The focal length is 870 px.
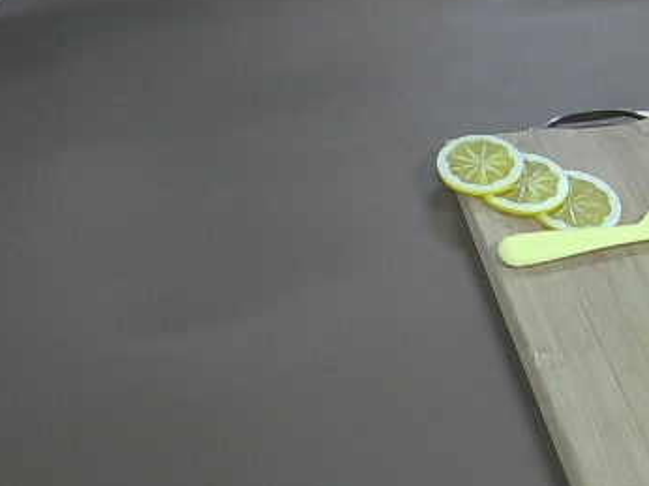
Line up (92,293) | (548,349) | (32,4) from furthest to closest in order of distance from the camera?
(32,4), (92,293), (548,349)

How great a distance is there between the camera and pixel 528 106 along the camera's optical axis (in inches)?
25.89

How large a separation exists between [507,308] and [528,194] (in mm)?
87

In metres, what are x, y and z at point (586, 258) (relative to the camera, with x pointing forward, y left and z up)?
(0.539, -0.160, -0.009)

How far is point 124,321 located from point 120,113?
0.19m

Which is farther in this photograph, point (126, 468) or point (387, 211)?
point (387, 211)

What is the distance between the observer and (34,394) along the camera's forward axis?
1.604ft

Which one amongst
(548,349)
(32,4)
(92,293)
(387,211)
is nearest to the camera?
(548,349)

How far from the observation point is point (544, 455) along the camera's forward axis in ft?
1.55

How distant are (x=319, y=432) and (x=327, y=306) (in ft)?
0.28

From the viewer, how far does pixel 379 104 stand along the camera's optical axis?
0.66 meters

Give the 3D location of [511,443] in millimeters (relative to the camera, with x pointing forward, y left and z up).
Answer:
(477, -99, -107)

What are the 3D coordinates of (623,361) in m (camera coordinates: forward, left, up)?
(0.491, -0.165, -0.065)

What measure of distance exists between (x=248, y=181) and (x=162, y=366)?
0.16 metres

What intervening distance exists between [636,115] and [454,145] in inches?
5.97

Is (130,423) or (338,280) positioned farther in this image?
(338,280)

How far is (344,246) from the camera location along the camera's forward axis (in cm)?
56.4

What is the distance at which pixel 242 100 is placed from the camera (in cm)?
65.9

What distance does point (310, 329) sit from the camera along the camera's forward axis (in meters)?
0.52

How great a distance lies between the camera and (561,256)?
1.747 ft

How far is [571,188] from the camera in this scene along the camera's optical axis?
0.57m

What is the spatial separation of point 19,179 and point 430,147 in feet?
0.96

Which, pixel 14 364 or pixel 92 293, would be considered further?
pixel 92 293
